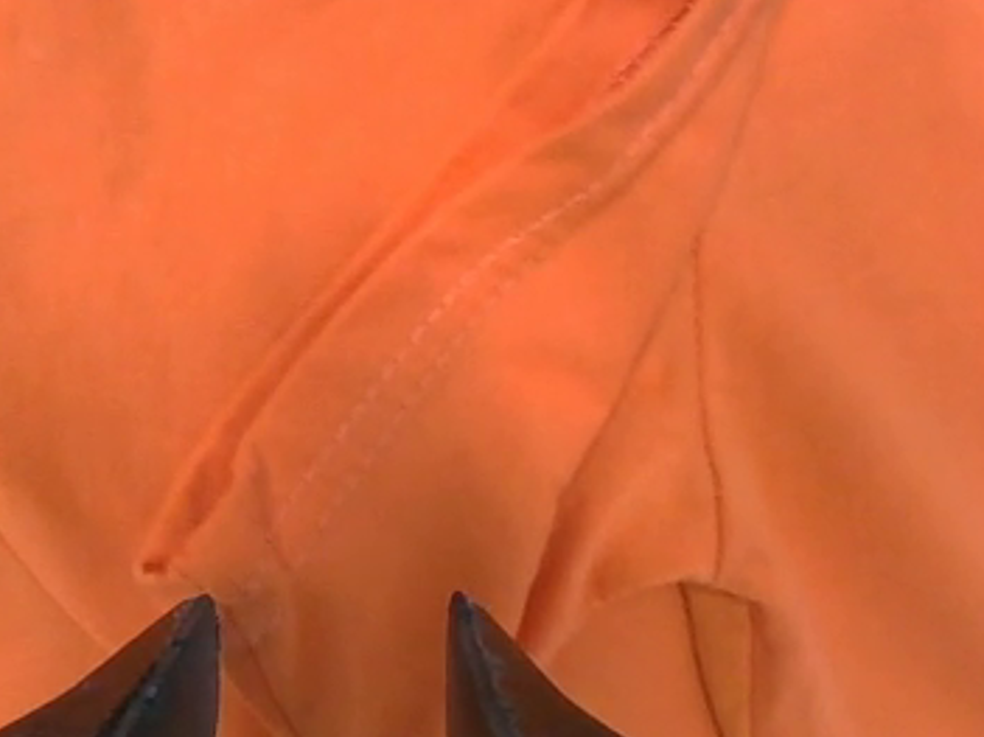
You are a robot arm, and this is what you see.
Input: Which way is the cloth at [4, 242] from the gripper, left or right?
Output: left
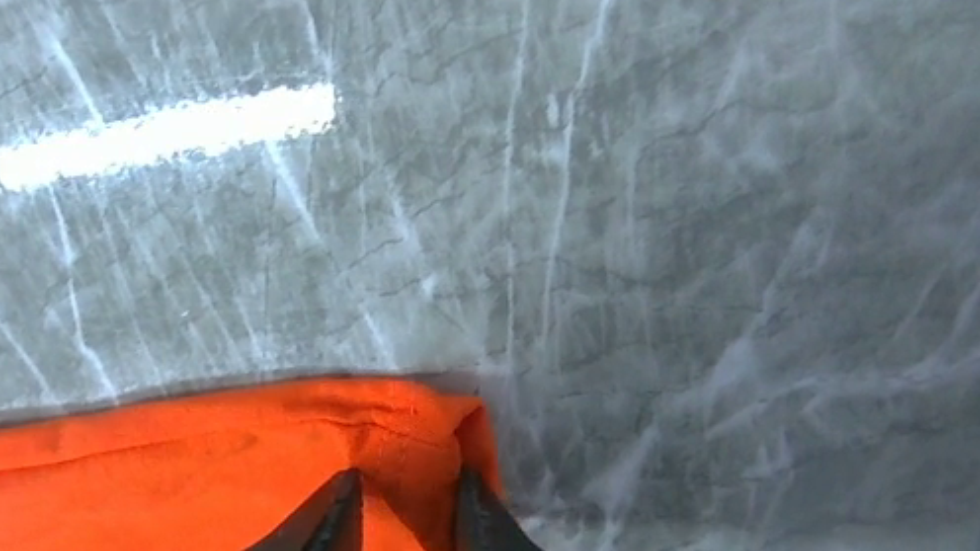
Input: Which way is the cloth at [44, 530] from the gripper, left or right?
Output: left
